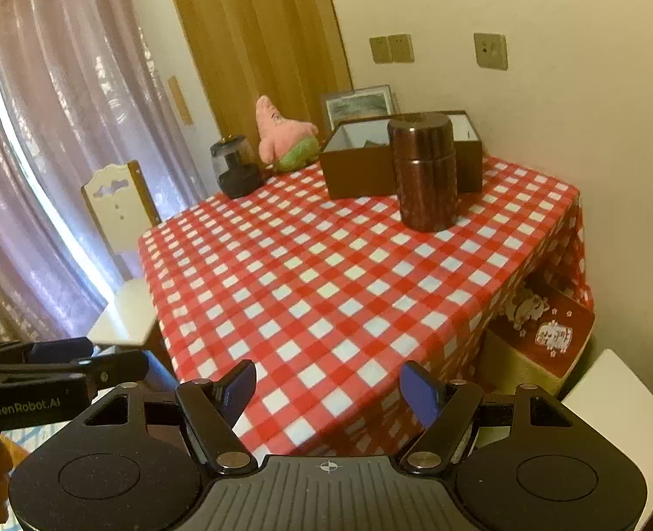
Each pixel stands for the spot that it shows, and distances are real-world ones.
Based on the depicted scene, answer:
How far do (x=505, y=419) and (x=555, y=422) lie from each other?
17 mm

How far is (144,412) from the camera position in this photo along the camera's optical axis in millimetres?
72

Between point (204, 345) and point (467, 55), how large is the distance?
33.89 inches

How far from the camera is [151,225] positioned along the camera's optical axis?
1166 millimetres

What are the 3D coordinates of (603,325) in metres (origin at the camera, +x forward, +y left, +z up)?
(0.637, -0.755, -0.148)

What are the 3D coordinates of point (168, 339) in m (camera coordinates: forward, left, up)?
(0.496, 0.268, -0.122)

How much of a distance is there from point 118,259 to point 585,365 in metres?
1.919

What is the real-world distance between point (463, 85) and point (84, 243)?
1837mm

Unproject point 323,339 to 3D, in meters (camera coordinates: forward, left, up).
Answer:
(0.429, 0.004, -0.099)

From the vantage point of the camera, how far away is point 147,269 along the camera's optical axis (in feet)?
2.296

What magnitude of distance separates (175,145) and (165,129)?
4.27 inches

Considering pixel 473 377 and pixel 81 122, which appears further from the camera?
pixel 81 122

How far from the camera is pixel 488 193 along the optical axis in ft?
2.022

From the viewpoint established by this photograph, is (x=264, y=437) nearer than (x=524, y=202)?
Yes

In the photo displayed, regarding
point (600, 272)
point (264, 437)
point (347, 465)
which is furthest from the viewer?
point (600, 272)

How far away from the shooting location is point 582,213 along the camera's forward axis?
592mm

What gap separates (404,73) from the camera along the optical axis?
835 millimetres

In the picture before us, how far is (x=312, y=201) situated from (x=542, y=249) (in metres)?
0.509

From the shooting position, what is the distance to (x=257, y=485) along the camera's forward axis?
51 millimetres

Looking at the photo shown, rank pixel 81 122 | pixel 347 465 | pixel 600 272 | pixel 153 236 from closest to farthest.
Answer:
pixel 347 465, pixel 600 272, pixel 153 236, pixel 81 122

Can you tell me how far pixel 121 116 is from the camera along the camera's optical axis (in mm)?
1277

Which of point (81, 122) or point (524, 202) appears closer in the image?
point (524, 202)

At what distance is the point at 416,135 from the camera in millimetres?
458
